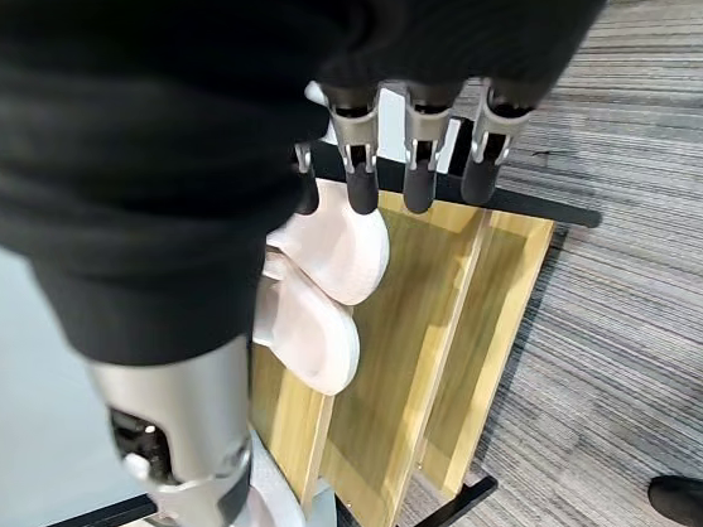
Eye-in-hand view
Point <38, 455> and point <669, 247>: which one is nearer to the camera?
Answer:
Point <38, 455>.
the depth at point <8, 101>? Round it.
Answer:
4 cm.
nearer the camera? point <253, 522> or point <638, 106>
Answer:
Point <253, 522>.
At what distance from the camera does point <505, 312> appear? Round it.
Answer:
60 cm.
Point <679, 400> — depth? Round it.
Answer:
51 cm.
